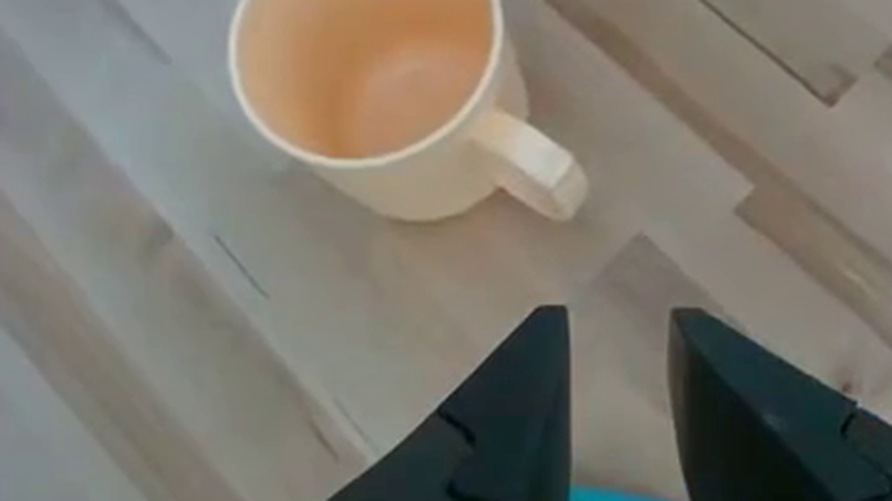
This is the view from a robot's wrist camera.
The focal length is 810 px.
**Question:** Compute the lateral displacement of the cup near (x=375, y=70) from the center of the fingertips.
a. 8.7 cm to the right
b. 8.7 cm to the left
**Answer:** b

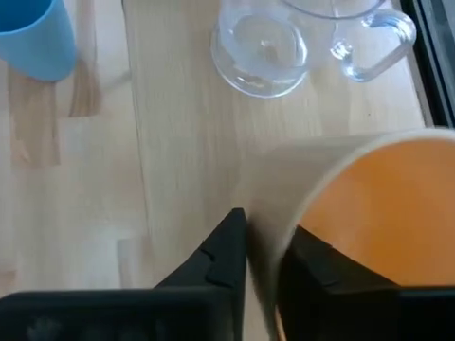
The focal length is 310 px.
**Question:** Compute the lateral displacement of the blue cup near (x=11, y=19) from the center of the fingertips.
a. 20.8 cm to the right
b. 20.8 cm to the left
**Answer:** b

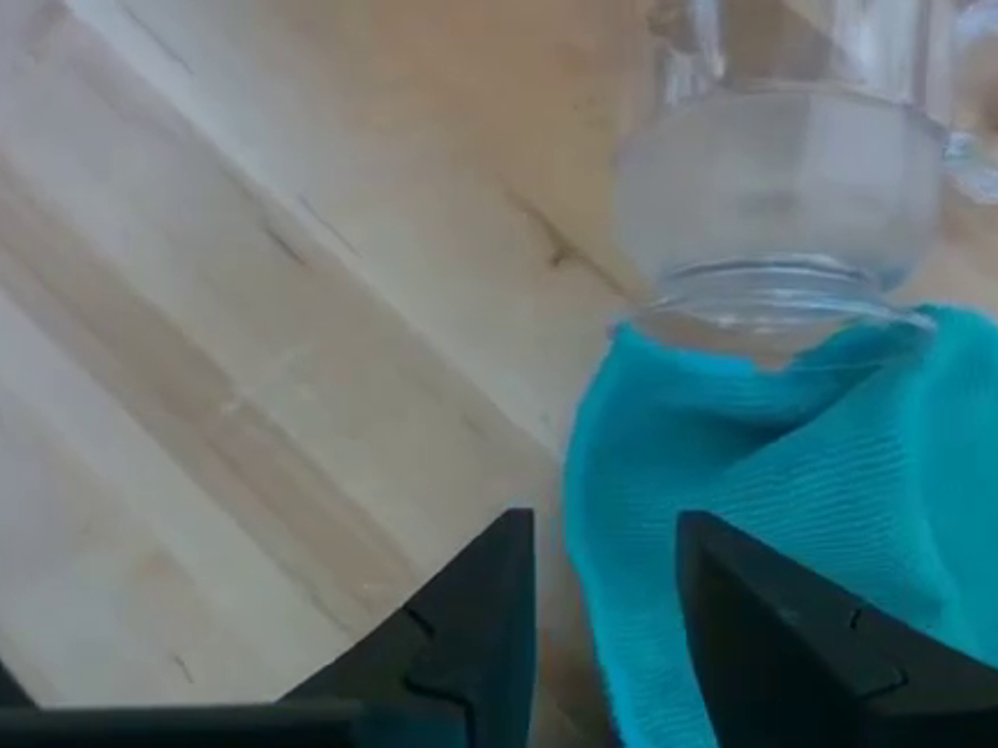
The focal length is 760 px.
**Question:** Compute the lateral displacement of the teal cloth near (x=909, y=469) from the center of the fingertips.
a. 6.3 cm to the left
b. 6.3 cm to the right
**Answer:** b

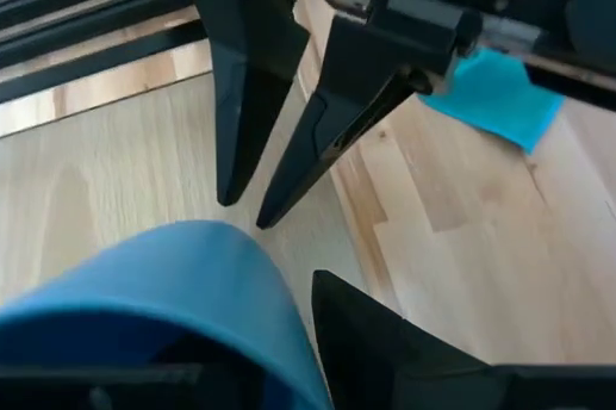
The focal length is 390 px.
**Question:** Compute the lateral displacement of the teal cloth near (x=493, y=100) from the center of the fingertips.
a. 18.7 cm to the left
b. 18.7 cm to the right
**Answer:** b

